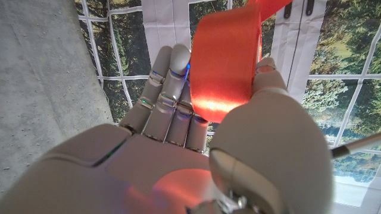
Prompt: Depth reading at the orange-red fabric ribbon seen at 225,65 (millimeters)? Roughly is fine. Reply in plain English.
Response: Its depth is about 86 mm.

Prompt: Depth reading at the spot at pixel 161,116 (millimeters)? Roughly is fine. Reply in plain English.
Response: Its depth is about 105 mm.

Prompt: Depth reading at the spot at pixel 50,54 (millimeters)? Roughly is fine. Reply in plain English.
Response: Its depth is about 465 mm.

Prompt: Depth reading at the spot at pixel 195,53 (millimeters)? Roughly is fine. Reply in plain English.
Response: Its depth is about 94 mm.

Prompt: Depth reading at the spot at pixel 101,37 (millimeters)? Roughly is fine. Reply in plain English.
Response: Its depth is about 516 mm.

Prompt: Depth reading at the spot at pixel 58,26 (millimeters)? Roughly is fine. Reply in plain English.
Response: Its depth is about 481 mm.

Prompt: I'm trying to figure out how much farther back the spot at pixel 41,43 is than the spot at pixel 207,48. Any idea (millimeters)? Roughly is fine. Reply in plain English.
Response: The spot at pixel 41,43 sits 351 mm further back.

